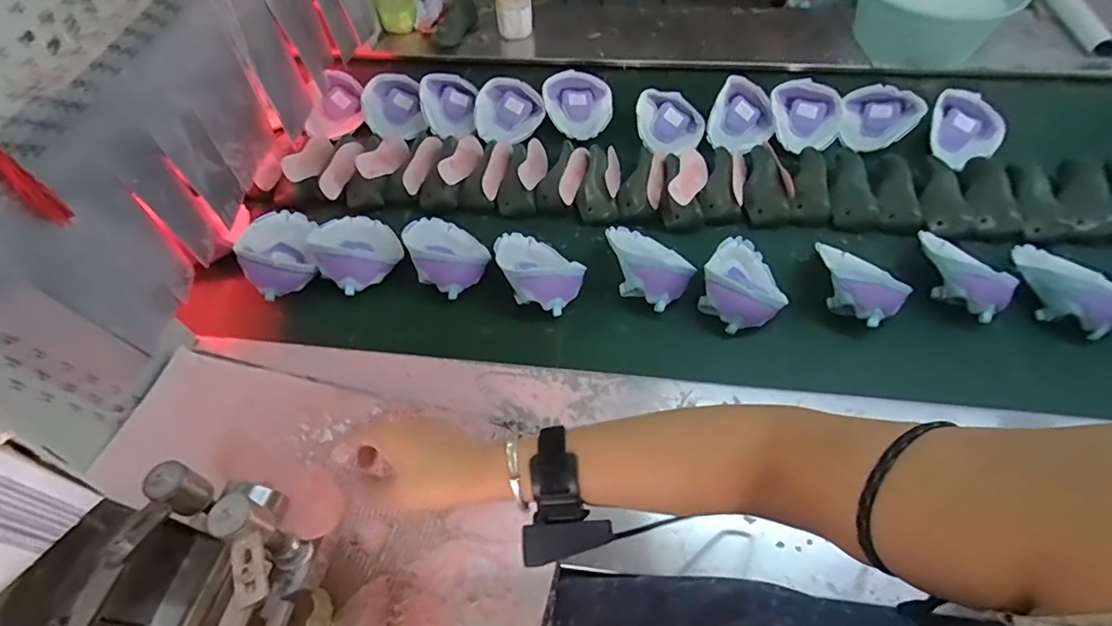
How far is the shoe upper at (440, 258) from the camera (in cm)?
84.7
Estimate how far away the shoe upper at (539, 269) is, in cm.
81.6
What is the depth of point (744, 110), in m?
0.990
